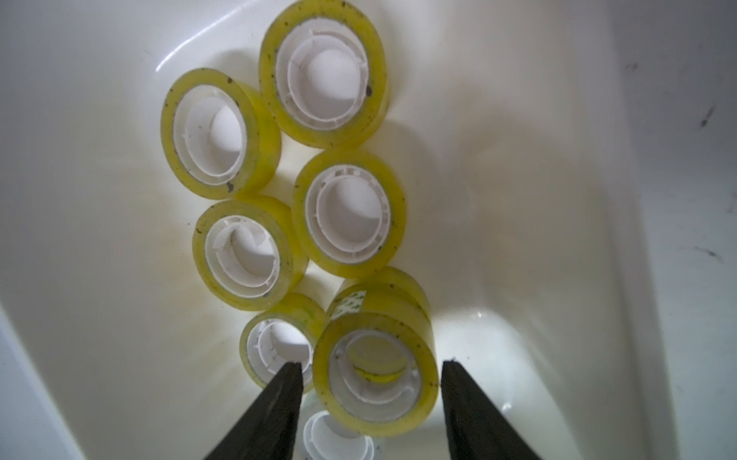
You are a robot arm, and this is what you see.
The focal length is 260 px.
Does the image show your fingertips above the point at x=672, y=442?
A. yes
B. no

A

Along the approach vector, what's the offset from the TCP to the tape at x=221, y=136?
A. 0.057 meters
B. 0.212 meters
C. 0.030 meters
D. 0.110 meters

A

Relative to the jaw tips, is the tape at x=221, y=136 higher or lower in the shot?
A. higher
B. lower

A

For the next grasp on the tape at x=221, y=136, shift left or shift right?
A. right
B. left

B

